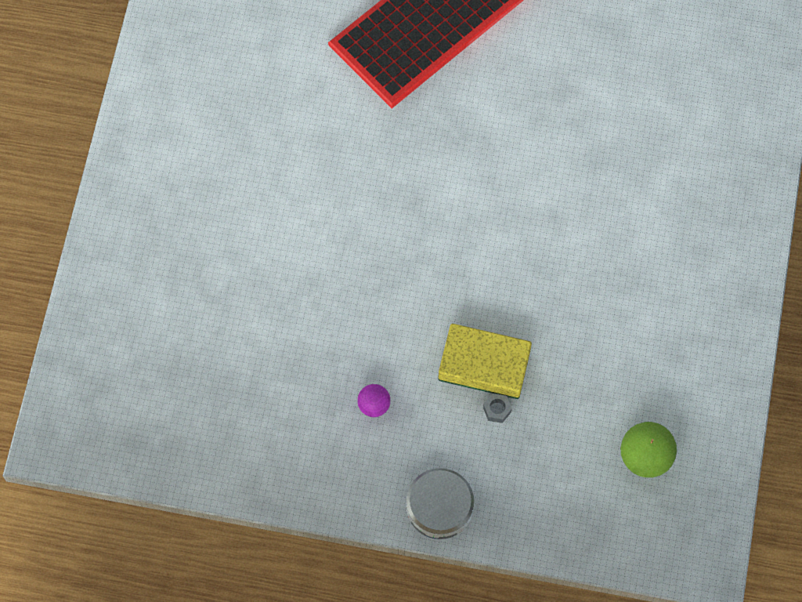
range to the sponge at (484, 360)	2.65 m
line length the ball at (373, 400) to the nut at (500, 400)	0.17 m
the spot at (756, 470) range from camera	2.64 m
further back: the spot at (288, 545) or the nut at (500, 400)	The spot at (288, 545)
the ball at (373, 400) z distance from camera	2.62 m
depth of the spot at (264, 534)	3.53 m
